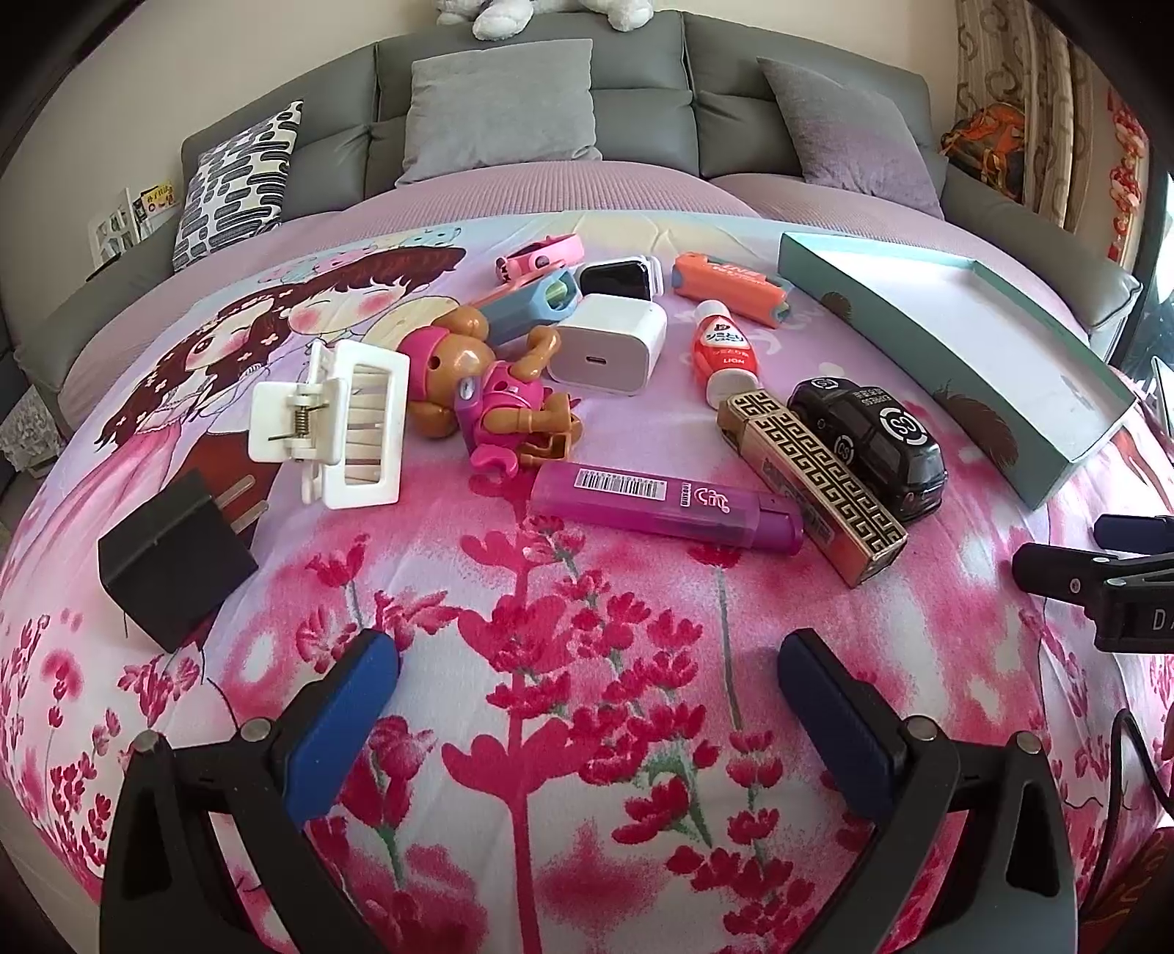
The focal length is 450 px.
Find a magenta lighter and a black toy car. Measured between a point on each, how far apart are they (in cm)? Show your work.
Magenta lighter: pixel (593, 494), depth ≈ 12.8 cm
Black toy car: pixel (862, 425), depth ≈ 12.6 cm
Difference in the image plane ≈ 9.2 cm
Depth difference = 12.8 − 12.6 = 0.2 cm
Straight-line distance = √(difference in the image plane² + depth difference²) = √(9.2² + 0.2²) = 9.2 cm
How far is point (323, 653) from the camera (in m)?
0.10
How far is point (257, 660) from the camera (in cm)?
10.2
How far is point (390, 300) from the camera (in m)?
0.25
